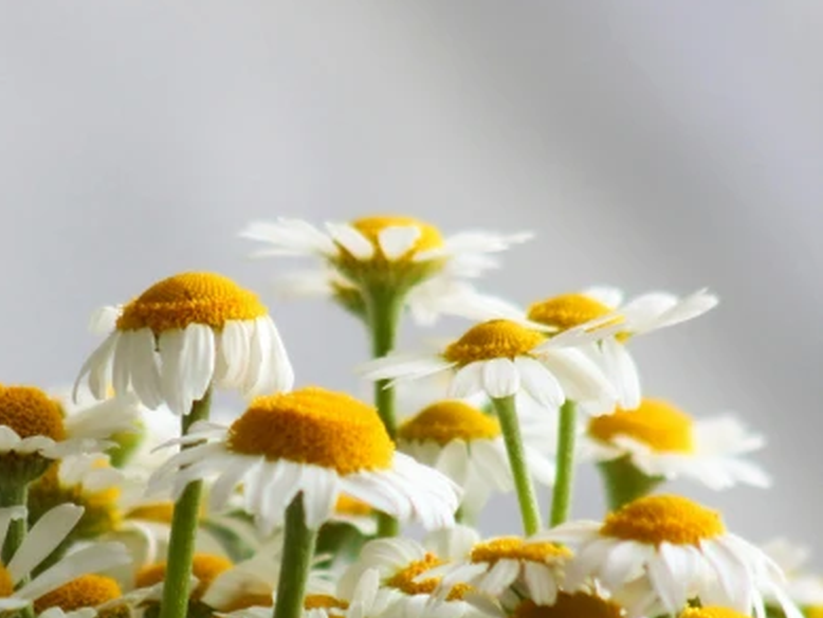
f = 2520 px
| estimated 3D distance, the chamomile flower located at (307, 462) to the spot at pixel (189, 333) | 2 cm |
| depth at the chamomile flower located at (307, 462) | 23 cm |
| lens-to-yellow pollen disc located at (314, 432) distance | 23 cm |
| Euclidean distance the yellow pollen disc located at (314, 432) to the spot at pixel (726, 585) | 4 cm |
| straight-line distance the spot at pixel (189, 333) to the spot at pixel (568, 578) | 5 cm |
| depth at the spot at pixel (726, 585) | 23 cm |
| distance camera to the spot at pixel (189, 333) | 25 cm |
